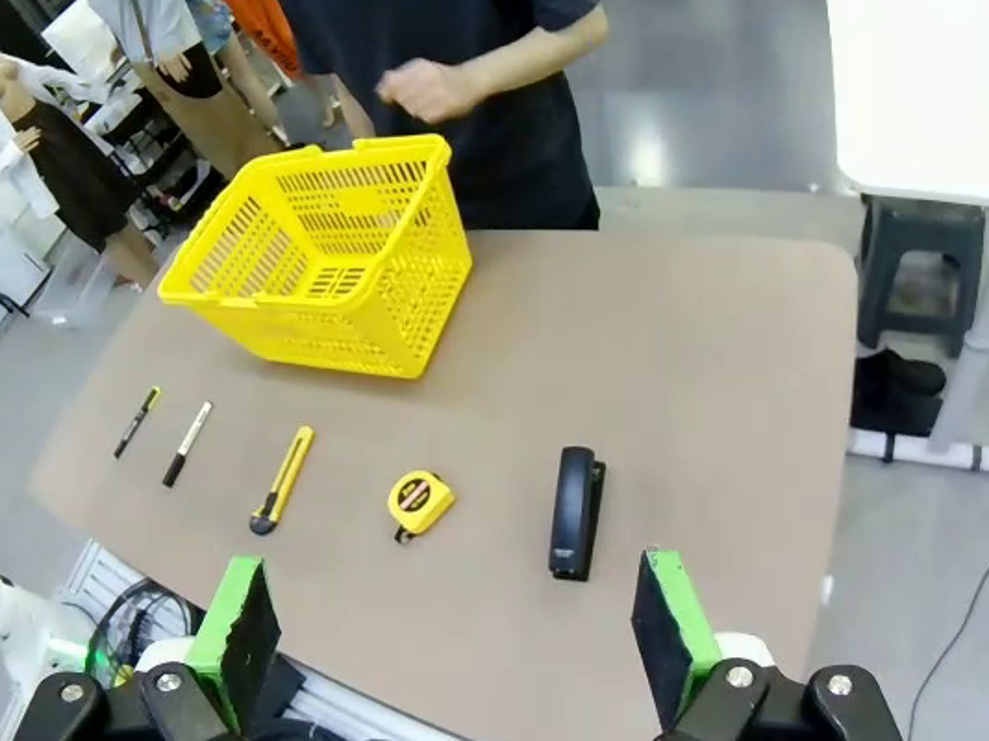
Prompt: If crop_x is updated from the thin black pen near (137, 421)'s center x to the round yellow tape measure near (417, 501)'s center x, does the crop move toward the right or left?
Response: Right.

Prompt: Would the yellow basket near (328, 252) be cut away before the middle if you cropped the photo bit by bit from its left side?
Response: Yes.

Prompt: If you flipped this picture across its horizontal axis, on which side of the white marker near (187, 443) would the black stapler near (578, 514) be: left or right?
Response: Right.

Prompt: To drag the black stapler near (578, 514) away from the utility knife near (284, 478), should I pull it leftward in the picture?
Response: No.

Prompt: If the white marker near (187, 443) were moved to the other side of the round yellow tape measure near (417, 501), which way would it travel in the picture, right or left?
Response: Right.

